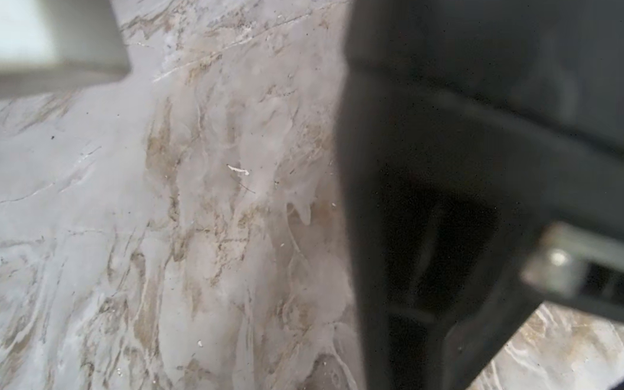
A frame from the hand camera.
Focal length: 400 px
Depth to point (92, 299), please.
30.0 centimetres
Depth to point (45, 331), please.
30.5 centimetres
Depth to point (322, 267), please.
24.1 centimetres
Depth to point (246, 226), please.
27.4 centimetres
